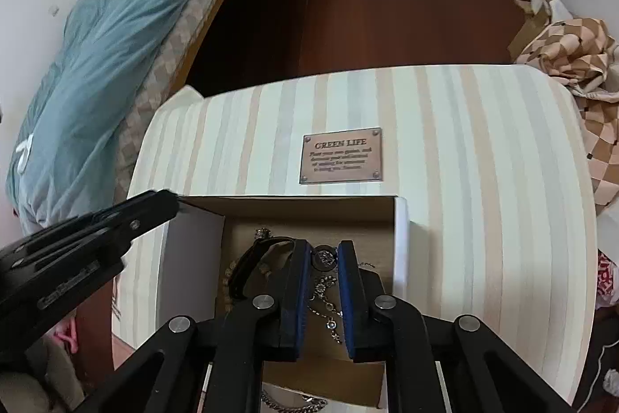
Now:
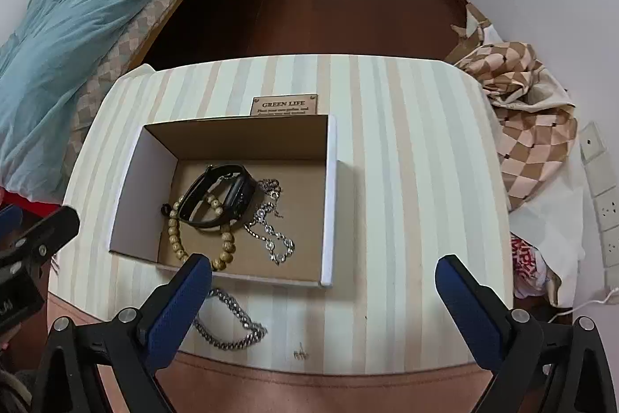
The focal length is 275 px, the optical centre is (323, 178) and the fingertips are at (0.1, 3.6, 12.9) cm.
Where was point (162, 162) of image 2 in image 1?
[207, 228]
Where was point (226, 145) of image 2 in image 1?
[277, 208]
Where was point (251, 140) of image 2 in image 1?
[307, 207]
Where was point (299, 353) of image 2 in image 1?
out of view
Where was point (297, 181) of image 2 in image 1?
[360, 248]
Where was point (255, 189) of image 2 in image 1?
[313, 260]
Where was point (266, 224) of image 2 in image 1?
[326, 301]
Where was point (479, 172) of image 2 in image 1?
[572, 223]
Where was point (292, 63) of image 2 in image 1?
[345, 84]
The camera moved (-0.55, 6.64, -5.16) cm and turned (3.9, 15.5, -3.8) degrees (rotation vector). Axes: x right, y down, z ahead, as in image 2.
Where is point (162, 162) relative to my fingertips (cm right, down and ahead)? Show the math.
In image 1: (207, 228)
Lens distortion: too large to triangulate
Depth ≈ 24.2 cm
Right of the camera ≈ -16.2 cm
Down from the camera ≈ -1.7 cm
From the fingertips = (right, down, depth) − fingertips = (-16.2, -1.7, 24.2) − (0.1, 3.6, 12.9) = (-16.3, -5.3, 11.3) cm
Would the fingertips close on that exact spot? no
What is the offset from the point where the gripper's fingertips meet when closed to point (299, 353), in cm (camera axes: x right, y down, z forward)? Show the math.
In image 1: out of view, so can't triangulate
Depth ≈ 19.3 cm
Right of the camera ≈ -2.0 cm
Down from the camera ≈ 14.4 cm
From the fingertips = (right, down, depth) − fingertips = (-2.0, 14.4, 19.3) − (0.1, 3.6, 12.9) = (-2.1, 10.8, 6.4) cm
Would the fingertips close on that exact spot? no
